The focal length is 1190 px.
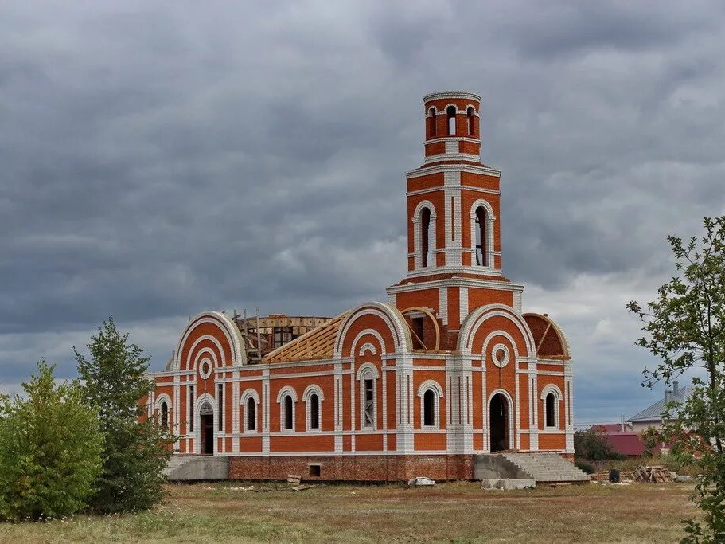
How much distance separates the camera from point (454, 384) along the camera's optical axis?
54.5m

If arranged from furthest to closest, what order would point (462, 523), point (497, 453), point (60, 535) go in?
point (497, 453), point (462, 523), point (60, 535)

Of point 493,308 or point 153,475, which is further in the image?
point 493,308

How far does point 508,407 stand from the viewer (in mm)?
56025

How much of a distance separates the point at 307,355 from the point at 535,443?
39.5ft

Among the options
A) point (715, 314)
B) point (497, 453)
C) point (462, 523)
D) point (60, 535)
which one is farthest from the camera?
point (497, 453)

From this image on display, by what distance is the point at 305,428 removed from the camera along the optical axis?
5825 centimetres

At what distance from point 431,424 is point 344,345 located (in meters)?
5.81

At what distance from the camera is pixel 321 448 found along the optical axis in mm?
57117

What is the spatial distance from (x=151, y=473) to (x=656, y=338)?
18.2m

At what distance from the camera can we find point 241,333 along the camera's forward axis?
218ft

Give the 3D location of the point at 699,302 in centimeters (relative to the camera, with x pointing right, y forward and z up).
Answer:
(570, 1996, -51)

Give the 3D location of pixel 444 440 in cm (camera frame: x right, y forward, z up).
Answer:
(372, 5384, -767)

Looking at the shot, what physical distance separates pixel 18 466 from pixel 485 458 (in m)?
27.6

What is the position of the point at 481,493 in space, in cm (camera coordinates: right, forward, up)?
(474, 4733, -884)

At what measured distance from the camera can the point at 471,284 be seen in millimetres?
55512

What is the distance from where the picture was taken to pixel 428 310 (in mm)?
55689

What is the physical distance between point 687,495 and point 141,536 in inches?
974

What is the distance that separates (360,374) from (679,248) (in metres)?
36.0

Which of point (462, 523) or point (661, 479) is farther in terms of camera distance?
point (661, 479)

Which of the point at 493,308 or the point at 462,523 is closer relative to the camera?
the point at 462,523

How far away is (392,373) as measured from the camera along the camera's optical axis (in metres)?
53.9

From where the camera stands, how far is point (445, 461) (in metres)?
53.7
